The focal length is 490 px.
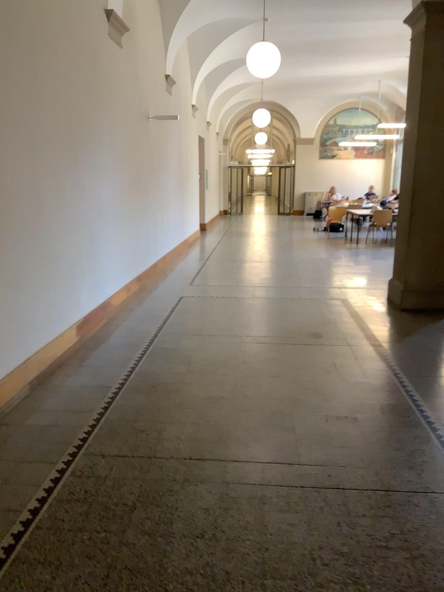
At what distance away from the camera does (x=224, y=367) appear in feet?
13.1

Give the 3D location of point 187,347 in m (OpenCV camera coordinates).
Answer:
(-0.31, 0.52, 4.47)

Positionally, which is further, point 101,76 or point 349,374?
point 101,76

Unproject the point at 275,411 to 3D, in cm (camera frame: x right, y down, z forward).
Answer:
(36, 81, 325)

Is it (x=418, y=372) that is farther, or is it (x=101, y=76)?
(x=101, y=76)

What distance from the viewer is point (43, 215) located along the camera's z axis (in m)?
3.78

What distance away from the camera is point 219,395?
350 centimetres

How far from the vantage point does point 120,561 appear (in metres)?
1.92

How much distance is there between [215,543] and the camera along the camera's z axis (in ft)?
6.68

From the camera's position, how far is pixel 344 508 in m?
2.28

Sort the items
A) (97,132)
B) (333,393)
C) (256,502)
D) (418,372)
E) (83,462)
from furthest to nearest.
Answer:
(97,132)
(418,372)
(333,393)
(83,462)
(256,502)

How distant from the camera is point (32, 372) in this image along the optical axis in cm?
377

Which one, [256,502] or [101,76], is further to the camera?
[101,76]

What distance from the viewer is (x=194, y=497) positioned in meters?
2.37

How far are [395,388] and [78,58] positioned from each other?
154 inches

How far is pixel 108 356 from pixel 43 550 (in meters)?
2.32

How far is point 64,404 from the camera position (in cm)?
331

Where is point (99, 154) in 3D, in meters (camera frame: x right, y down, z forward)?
(-1.20, -1.33, 4.88)

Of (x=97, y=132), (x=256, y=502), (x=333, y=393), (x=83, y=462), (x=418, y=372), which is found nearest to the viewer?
(x=256, y=502)

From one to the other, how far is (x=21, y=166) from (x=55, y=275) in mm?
971

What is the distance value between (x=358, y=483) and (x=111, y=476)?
4.11 ft

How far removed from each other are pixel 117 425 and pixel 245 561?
1351 mm

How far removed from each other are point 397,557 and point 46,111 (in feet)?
12.1
